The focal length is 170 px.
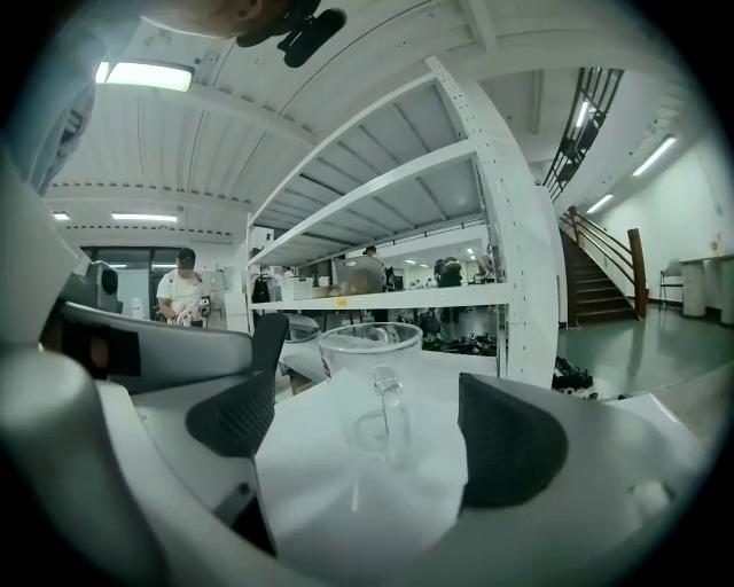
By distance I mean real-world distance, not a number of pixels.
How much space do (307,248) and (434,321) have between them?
170.6 cm

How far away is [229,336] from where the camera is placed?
7.6 centimetres

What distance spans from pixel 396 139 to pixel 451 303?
919 millimetres

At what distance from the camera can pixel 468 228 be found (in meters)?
4.771

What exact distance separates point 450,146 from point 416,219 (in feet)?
1.819

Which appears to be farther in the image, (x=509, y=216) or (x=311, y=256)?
(x=311, y=256)

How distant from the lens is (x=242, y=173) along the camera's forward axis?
76.28 inches

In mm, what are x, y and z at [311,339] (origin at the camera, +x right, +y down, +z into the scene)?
(-484, 461, 1579)

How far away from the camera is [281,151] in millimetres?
1724

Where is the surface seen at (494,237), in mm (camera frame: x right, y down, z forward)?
(655, -265, 718)

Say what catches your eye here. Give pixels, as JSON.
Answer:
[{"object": "cup", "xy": [374, 384]}]

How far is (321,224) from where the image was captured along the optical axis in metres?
0.898

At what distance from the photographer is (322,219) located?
0.773 m

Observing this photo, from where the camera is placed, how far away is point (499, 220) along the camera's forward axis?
13.54 inches

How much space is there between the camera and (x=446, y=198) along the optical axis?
70.0 cm

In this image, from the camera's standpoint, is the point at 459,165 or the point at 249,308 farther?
the point at 249,308

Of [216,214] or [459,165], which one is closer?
[459,165]

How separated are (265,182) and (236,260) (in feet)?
9.360
